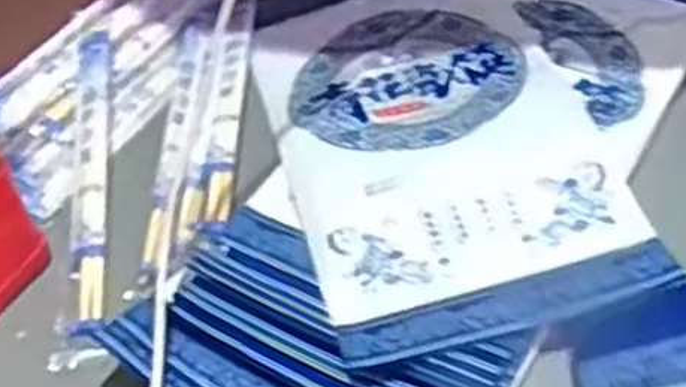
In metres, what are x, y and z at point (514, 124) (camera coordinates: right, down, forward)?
(0.084, -0.034, 0.526)

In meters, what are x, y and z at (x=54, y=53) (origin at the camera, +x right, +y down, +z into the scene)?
(-0.163, -0.079, 0.601)

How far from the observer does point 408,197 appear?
0.504 m

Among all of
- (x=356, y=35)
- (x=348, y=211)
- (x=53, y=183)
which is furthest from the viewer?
(x=356, y=35)

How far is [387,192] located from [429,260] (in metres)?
0.042

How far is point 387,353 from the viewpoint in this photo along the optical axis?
450 mm

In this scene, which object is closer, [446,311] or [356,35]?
[446,311]

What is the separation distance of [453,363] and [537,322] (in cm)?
4.1

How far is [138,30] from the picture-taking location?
61.8cm

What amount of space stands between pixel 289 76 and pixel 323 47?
1.19 inches

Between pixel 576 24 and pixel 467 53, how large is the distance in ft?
0.210

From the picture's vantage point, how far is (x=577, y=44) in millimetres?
583

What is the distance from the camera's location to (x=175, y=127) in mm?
568

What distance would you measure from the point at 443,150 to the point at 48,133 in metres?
0.213

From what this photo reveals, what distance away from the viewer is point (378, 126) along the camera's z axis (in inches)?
21.35

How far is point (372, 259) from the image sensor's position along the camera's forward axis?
19.09 inches

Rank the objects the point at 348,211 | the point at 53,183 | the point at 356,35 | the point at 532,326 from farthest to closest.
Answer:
the point at 356,35 → the point at 53,183 → the point at 348,211 → the point at 532,326

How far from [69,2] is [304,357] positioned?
28.1 cm

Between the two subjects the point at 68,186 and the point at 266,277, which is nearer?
the point at 266,277

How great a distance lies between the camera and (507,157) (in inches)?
20.22

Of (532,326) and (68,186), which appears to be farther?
(68,186)

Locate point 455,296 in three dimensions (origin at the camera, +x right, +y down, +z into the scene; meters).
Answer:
(0.049, 0.045, 0.473)

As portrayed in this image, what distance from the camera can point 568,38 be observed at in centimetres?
58.7
